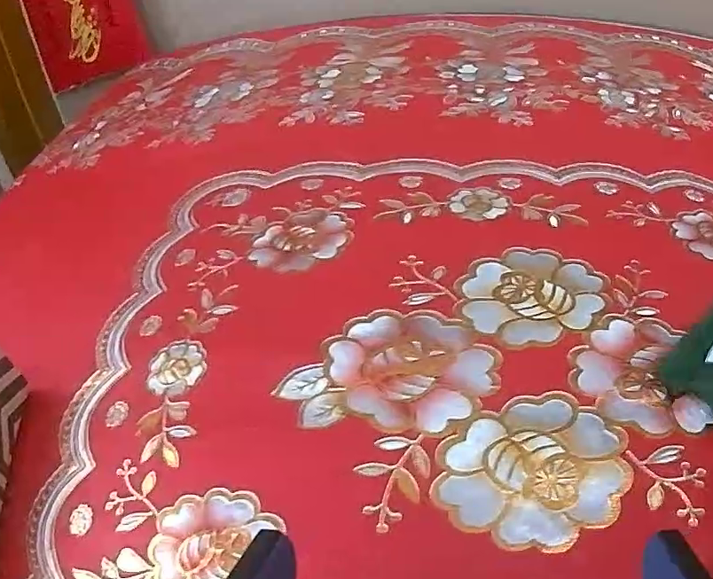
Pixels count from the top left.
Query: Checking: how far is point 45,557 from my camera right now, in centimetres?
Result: 15.9 cm
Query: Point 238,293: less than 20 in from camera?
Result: yes
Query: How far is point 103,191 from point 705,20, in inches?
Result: 22.6 in
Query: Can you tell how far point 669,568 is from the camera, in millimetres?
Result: 81 mm
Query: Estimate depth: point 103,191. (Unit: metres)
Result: 0.336 m
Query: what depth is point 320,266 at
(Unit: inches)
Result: 9.4 in
